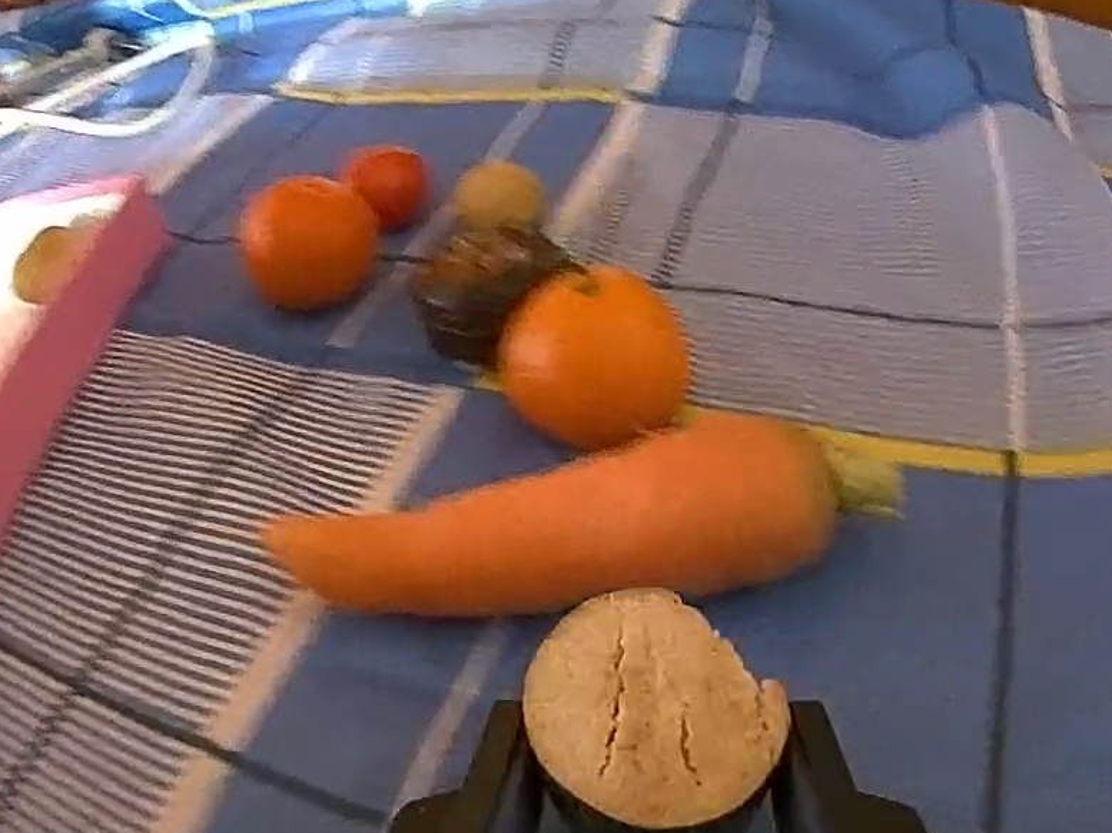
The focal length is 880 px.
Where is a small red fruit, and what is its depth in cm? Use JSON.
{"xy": [389, 182], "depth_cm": 25.1}
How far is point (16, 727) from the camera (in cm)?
14.0
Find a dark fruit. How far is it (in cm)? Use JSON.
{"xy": [483, 286], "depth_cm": 20.5}
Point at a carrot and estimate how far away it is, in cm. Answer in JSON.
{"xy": [576, 527], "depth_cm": 15.0}
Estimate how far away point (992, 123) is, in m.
0.26
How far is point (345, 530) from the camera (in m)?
0.15
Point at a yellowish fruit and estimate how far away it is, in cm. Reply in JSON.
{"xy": [500, 193], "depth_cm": 24.1}
